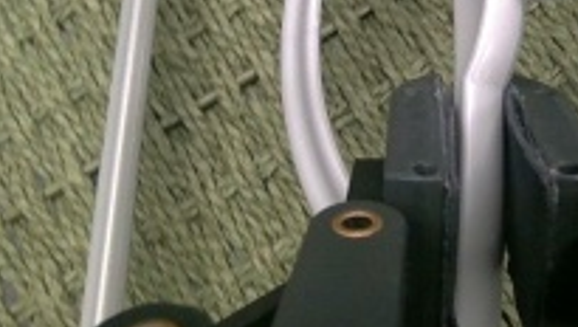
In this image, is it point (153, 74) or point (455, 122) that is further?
point (153, 74)

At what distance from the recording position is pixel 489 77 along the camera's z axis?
0.091 meters

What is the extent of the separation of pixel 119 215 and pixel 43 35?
61 millimetres

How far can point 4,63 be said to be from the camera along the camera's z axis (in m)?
0.193

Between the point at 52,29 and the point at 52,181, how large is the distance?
4.4cm

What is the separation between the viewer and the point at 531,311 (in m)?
0.078

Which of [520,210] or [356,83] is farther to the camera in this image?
[356,83]

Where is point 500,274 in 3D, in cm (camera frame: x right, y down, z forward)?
(3.2, 1.7, 9.0)

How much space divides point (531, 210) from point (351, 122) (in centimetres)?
10.1

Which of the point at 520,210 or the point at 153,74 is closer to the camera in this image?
the point at 520,210

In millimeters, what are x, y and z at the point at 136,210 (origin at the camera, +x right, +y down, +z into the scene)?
(-40, 12, 181)

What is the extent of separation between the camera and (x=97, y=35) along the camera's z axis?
188 millimetres

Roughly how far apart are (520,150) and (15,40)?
161 mm

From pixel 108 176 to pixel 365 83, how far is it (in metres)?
0.073

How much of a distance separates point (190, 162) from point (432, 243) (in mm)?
112

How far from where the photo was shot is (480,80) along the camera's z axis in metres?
0.092

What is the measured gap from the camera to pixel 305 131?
0.113 meters

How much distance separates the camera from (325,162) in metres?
0.111

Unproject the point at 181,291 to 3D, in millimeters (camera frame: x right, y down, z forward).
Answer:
(-27, 33, 176)

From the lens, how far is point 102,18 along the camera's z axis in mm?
189

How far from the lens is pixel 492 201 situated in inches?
3.55
